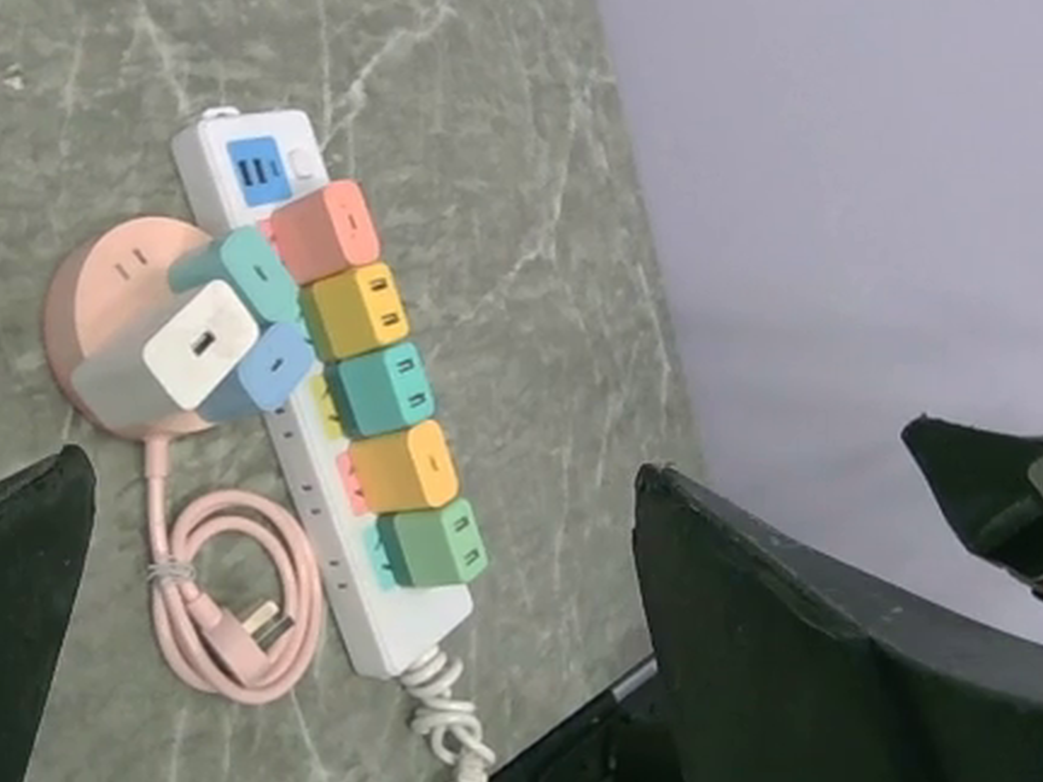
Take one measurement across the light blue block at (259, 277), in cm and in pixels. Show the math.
Physical size ≈ 4.9 cm
Edges: (194, 253), (298, 291)
Size in pixels = √((298 - 194)² + (291 - 253)²) = 111 px
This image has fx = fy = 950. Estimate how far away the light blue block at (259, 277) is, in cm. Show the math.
Distance from the camera = focal length × physical size / size in pixels = 950 × 4.9 / 111 = 41.9 cm
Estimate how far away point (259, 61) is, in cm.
54.1
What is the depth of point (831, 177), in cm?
79.0
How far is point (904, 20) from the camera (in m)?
0.741
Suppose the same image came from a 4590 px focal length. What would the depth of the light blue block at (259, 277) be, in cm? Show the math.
Distance from the camera = focal length × physical size / size in pixels = 4590 × 4.9 / 111 = 202.6 cm
